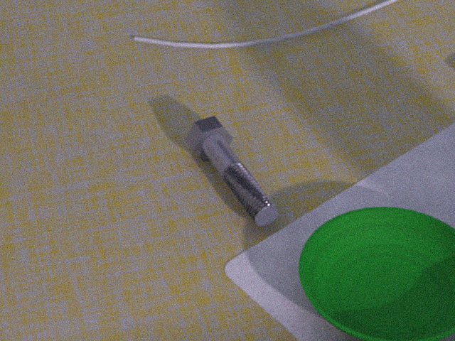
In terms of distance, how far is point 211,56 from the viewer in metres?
0.900

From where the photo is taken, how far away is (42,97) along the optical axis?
857mm

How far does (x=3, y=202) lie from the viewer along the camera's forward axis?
0.755 meters

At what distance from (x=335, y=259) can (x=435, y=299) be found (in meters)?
0.075

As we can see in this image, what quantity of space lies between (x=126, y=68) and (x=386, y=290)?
34.8cm

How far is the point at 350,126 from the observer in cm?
81.8

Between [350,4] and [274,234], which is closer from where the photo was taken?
[274,234]

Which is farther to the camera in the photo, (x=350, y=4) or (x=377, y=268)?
(x=350, y=4)

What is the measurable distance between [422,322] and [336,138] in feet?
0.680

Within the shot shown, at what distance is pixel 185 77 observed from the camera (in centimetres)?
87.6

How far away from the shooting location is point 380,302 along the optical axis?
664 mm

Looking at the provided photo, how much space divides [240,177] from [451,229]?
16.2 centimetres

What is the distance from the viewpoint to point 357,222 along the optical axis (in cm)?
69.9

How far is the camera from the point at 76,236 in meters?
0.725

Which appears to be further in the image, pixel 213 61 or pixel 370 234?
pixel 213 61

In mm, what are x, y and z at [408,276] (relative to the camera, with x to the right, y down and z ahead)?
(128, 75, 681)

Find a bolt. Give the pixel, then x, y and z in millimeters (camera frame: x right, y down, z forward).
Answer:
[230,168], at (2, -1, 745)

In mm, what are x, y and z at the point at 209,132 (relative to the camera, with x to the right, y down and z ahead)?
(-15, -30, 769)
